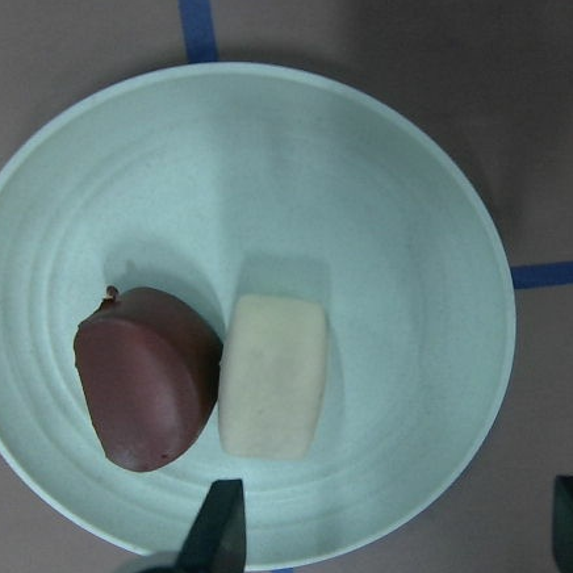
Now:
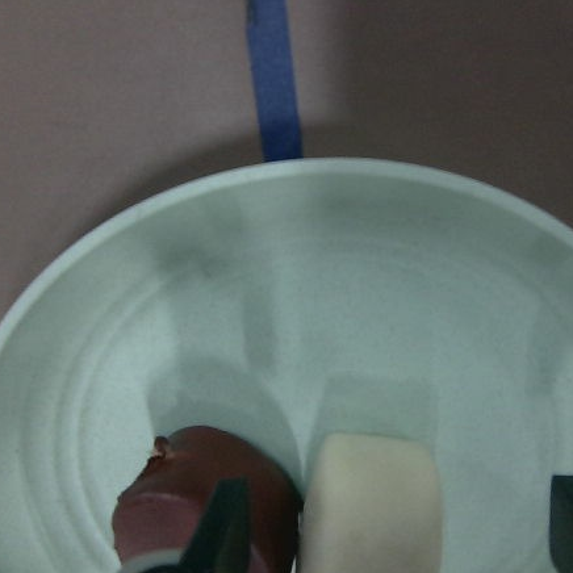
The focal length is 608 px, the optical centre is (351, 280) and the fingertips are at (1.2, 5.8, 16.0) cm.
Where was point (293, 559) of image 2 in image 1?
[216, 387]
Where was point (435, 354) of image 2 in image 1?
[326, 232]
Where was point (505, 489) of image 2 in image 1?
[386, 348]
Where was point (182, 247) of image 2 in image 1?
[127, 139]
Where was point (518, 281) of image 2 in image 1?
[385, 174]
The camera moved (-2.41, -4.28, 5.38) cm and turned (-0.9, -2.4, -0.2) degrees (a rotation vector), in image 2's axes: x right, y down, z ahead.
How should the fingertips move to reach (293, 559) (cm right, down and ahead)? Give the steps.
In image 1: (216, 387)
Lens distortion: small
Corrected for the turn = (216, 387) rotated by (0.9, 2.4, 0.2) degrees = (242, 376)
Shift in y = 376 - 559 = -183 px
Pixels from centre = 376 - 280 = 96 px
Depth = (focal length * move down - pixels from centre * move ahead) / shift = (608 * (-4.28) - 96 * 5.38) / (-183) = (-2602.24 - 516.48) / (-183) = -3118.72 / (-183) = 17.0 cm
Right of the camera = (x - centre x) * depth / focal length = (293 - 351) * 17.0 / 608 = -1.6 cm
Down from the camera = (y - centre y) * depth / focal length = (559 - 280) * 17.0 / 608 = 7.8 cm
Offset = (right, down, depth) - fingertips = (-1.6, 7.8, 17.0) - (1.2, 5.8, 16.0) = (-2.8, 2.0, 1.0) cm
Between the fingers? no
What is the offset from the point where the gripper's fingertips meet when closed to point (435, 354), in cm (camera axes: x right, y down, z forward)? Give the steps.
In image 1: (326, 232)
Lens distortion: small
Corrected for the turn = (326, 232) rotated by (0.9, 2.4, 0.2) degrees = (352, 222)
Shift in y = 222 - 354 = -132 px
Pixels from centre = 222 - 280 = -58 px
Depth = (focal length * move down - pixels from centre * move ahead) / shift = (608 * (-4.28) - (-58) * 5.38) / (-132) = (-2602.24 - (-312.04)) / (-132) = -2290.2 / (-132) = 17.3 cm
Right of the camera = (x - centre x) * depth / focal length = (435 - 351) * 17.3 / 608 = 2.4 cm
Down from the camera = (y - centre y) * depth / focal length = (354 - 280) * 17.3 / 608 = 2.1 cm
Offset = (right, down, depth) - fingertips = (2.4, 2.1, 17.3) - (1.2, 5.8, 16.0) = (1.2, -3.7, 1.3) cm
Between the fingers? no
